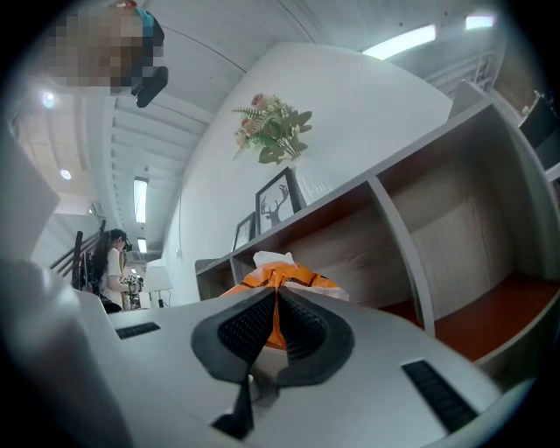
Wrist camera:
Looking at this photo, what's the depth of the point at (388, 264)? 20.6 cm
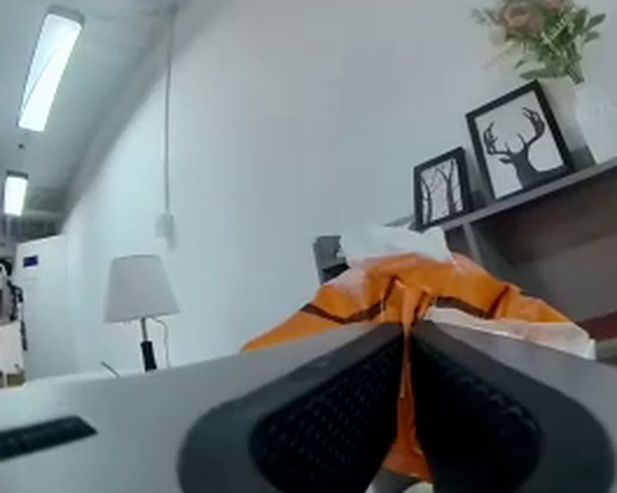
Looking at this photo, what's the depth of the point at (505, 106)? 52.2 cm
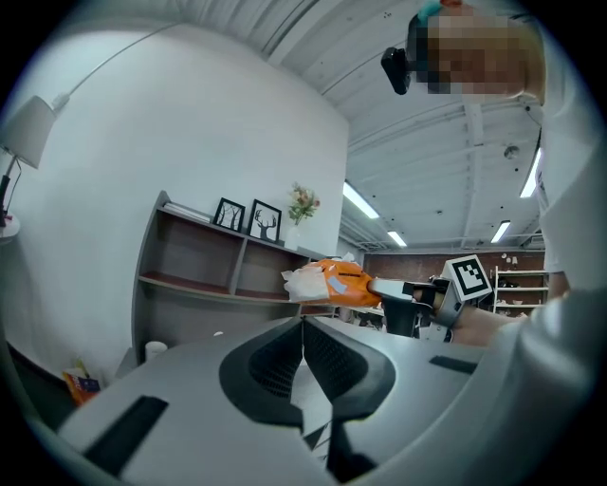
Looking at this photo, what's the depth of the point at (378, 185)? 222.4 cm
